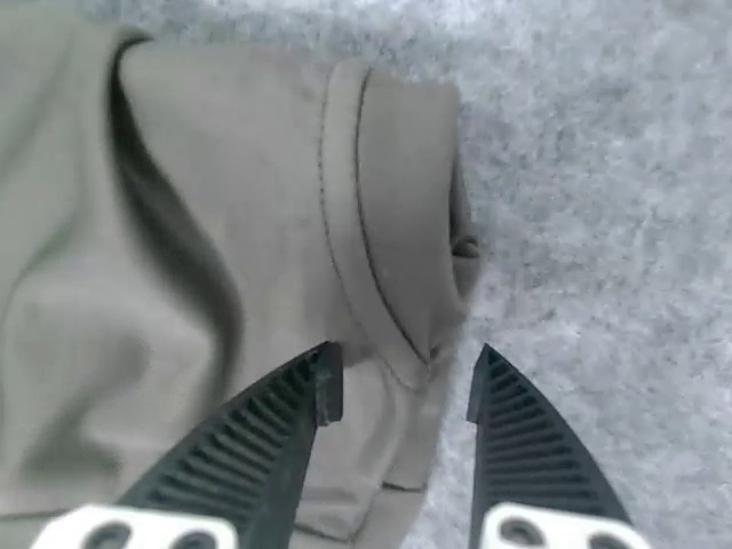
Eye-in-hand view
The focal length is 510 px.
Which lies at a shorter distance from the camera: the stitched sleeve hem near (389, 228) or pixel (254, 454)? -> Pixel (254, 454).
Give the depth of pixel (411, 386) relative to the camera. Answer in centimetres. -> 13.2 centimetres.
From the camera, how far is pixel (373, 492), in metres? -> 0.139 metres.
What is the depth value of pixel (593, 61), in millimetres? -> 127 millimetres.
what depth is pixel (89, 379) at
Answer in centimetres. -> 12.6 centimetres.
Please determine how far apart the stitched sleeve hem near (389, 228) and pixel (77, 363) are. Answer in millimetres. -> 82 millimetres.
